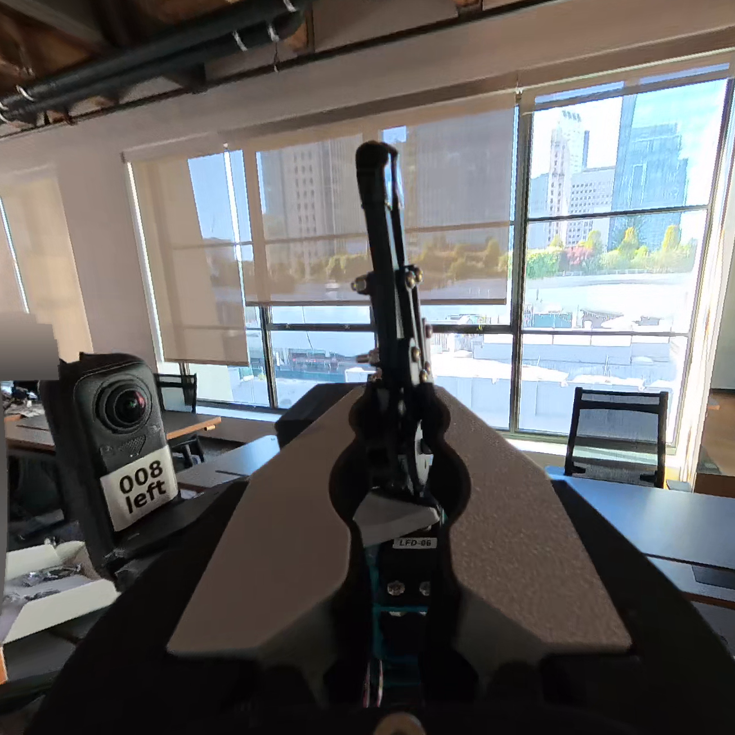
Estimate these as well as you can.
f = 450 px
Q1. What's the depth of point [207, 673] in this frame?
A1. 5.8 centimeters

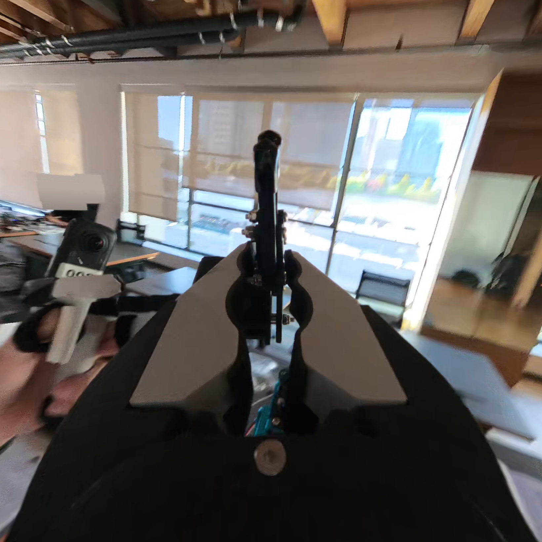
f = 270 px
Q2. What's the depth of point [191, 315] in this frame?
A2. 8.9 centimeters

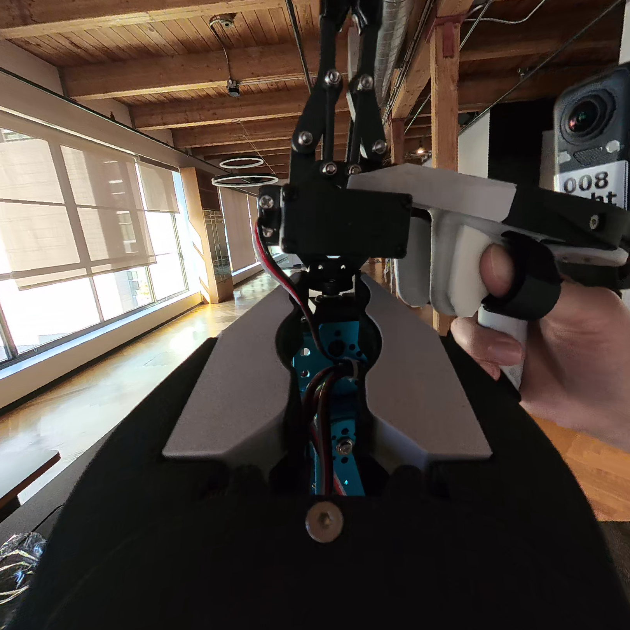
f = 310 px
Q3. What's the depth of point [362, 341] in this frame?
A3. 11.0 centimeters

